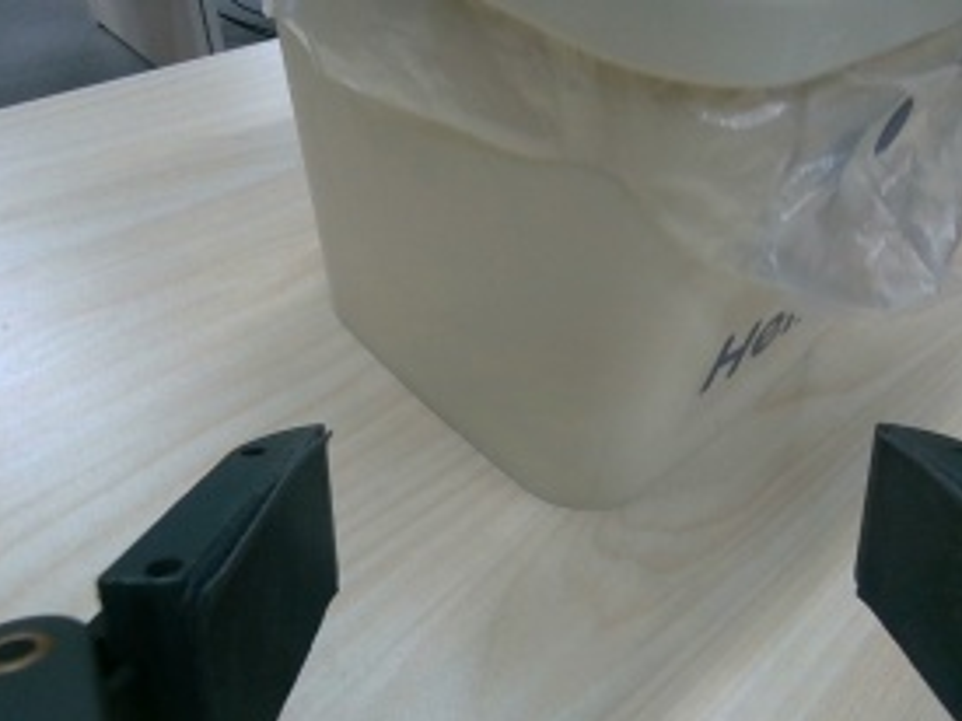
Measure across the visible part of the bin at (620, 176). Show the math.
Physical size ≈ 18.2 cm
Opposite edges: (323, 253), (949, 253)
Size in pixels = 949 − 323 = 626 px
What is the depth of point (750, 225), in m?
0.15
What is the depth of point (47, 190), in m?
0.31
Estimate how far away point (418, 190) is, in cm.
18.5
